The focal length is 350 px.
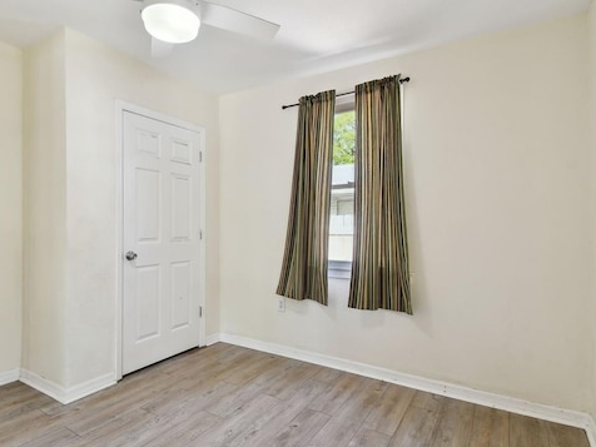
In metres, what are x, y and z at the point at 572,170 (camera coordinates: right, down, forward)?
(1.64, -0.32, 2.29)

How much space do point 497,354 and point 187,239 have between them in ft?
8.43

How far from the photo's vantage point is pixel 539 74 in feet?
7.82

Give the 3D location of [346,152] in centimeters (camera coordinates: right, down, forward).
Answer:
(40, -61, 310)

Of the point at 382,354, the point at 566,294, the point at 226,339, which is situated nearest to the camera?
the point at 566,294

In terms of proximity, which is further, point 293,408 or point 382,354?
point 382,354

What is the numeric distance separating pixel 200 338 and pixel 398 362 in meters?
1.80

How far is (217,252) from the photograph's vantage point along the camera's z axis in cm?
357

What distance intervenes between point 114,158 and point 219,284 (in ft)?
5.36

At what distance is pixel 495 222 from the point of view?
2470 millimetres

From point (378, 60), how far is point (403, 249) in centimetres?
150

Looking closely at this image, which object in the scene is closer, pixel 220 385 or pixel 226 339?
pixel 220 385

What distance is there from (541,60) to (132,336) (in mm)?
3437

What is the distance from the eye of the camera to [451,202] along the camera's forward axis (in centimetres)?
260

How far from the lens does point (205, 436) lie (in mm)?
1947

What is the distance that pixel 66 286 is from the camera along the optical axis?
227cm

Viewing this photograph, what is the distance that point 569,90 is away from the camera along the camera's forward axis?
2.31m

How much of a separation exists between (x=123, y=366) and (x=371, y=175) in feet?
7.87

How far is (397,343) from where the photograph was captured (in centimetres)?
276

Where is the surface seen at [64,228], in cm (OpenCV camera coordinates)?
(-159, 3, 227)

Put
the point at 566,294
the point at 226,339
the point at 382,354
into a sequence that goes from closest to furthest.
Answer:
1. the point at 566,294
2. the point at 382,354
3. the point at 226,339

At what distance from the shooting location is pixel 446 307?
2605 mm

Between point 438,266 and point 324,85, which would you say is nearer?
point 438,266
